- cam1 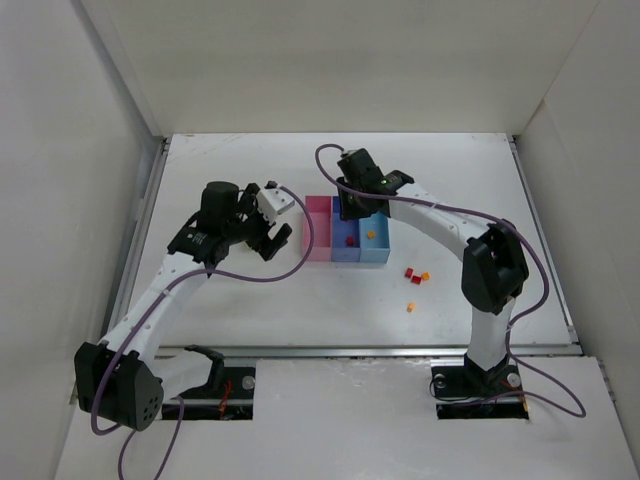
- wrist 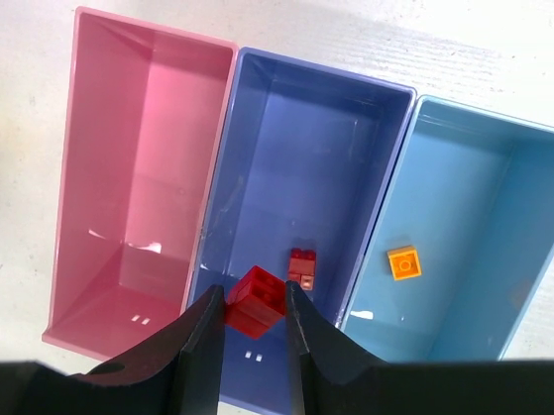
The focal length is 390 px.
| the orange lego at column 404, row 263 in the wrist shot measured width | 0.7 inches |
